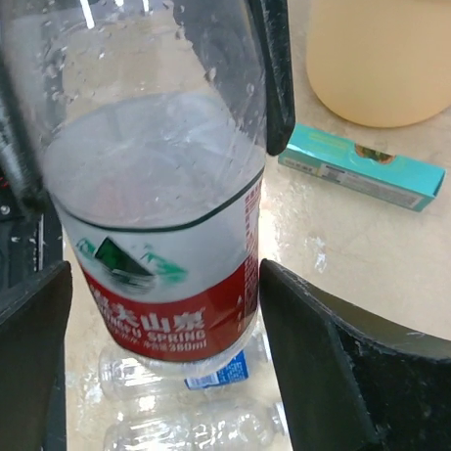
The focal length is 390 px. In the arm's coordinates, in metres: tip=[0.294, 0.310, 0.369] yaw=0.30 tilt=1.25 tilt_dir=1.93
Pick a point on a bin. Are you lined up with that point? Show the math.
Bin: pixel (395, 50)
Where the gripper would land if lowered straight down: (164, 268)
Gap right in the picture ≈ 0.197 m
Gap up in the picture ≈ 0.258 m
Picture right, in the arm's axes = (cos(yaw), sin(yaw)) = (cos(0.30), sin(0.30)) = (0.955, 0.296)
Picture up, in the arm's axes = (-sin(yaw), cos(yaw)) = (-0.296, 0.955)
Move = gap right × picture right + gap up × picture up = 0.197 × (0.955, 0.296) + 0.258 × (-0.296, 0.955) = (0.112, 0.305) m
New position = tip + move = (0.294, 0.310) + (0.112, 0.305) = (0.406, 0.615) m
Length of the move = √(0.112² + 0.305²) = 0.325 m
Lined up (within 0.02 m)? 0.325 ≥ 0.02, so no
